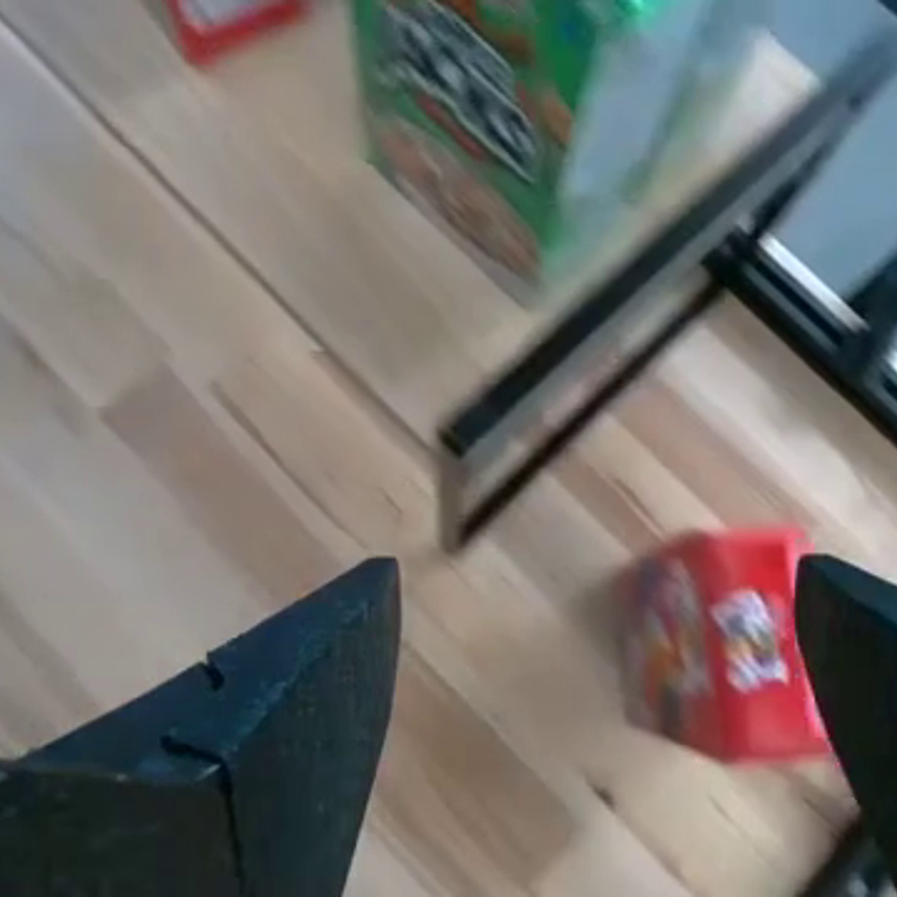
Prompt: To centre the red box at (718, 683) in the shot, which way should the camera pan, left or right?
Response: Right

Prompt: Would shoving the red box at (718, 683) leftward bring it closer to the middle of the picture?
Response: Yes

